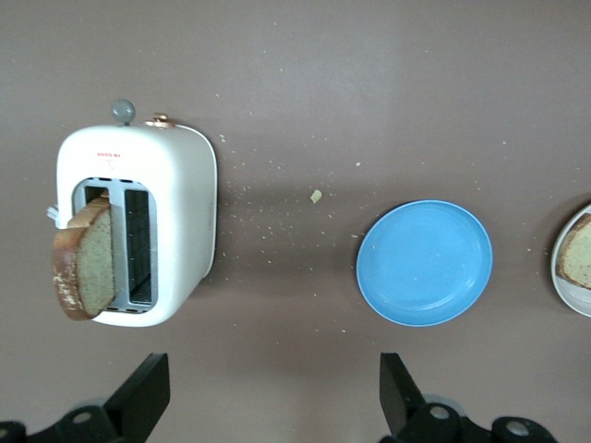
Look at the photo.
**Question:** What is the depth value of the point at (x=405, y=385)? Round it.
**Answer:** 5 in

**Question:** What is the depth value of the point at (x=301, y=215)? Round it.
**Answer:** 21 in

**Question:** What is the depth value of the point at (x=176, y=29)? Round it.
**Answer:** 18 in

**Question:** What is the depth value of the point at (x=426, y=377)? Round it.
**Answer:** 24 in

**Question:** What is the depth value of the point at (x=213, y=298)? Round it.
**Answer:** 22 in

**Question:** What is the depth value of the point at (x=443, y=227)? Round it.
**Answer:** 21 in

